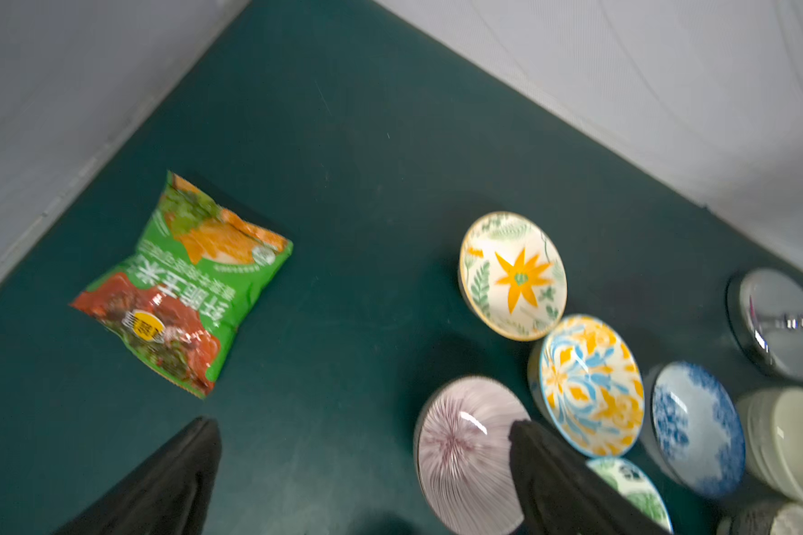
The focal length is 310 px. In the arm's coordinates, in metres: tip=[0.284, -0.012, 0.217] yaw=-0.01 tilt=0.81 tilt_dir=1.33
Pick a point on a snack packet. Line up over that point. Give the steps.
Snack packet: at (176, 297)
Going straight down, the gripper lands at: (313, 392)
Offset right in the image ≈ -0.115 m
Offset up in the image ≈ 0.071 m
Image right, in the arm's axes = (cos(yaw), sin(yaw)) = (cos(-0.01), sin(-0.01)) = (1.000, -0.010)
Image up, in the arm's axes = (-sin(yaw), cos(yaw)) = (0.010, 1.000)
Move = offset right · image right + offset up · image up = -0.115 · (1.000, -0.010) + 0.071 · (0.010, 1.000) = (-0.114, 0.072) m
New position = tip + move = (0.284, -0.012) + (-0.114, 0.072) = (0.170, 0.060) m
Distance to move = √((-0.114)² + 0.072²) = 0.135 m
Lined up before moving (within 0.02 m)? 0.135 ≥ 0.02, so no
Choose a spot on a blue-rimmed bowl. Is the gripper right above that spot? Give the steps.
Blue-rimmed bowl: at (694, 416)
Going straight down, the gripper lands at: (313, 392)
Offset right in the image ≈ 0.401 m
Offset up in the image ≈ -0.028 m
Image right, in the arm's axes = (cos(yaw), sin(yaw)) = (cos(-0.01), sin(-0.01)) = (1.000, -0.010)
Image up, in the arm's axes = (-sin(yaw), cos(yaw)) = (0.010, 1.000)
Move = offset right · image right + offset up · image up = 0.401 · (1.000, -0.010) + (-0.028) · (0.010, 1.000) = (0.401, -0.032) m
New position = tip + move = (0.284, -0.012) + (0.401, -0.032) = (0.685, -0.044) m
Distance to move = √(0.401² + (-0.032)²) = 0.402 m
Lined up (within 0.02 m)? 0.402 ≥ 0.02, so no
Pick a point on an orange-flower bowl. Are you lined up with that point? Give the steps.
Orange-flower bowl: at (582, 371)
Going straight down, the gripper lands at: (313, 392)
Offset right in the image ≈ 0.283 m
Offset up in the image ≈ 0.016 m
Image right, in the arm's axes = (cos(yaw), sin(yaw)) = (cos(-0.01), sin(-0.01)) = (1.000, -0.010)
Image up, in the arm's axes = (-sin(yaw), cos(yaw)) = (0.010, 1.000)
Move = offset right · image right + offset up · image up = 0.283 · (1.000, -0.010) + 0.016 · (0.010, 1.000) = (0.283, 0.013) m
New position = tip + move = (0.284, -0.012) + (0.283, 0.013) = (0.567, 0.001) m
Distance to move = √(0.283² + 0.013²) = 0.283 m
Lined up (within 0.02 m)? 0.283 ≥ 0.02, so no
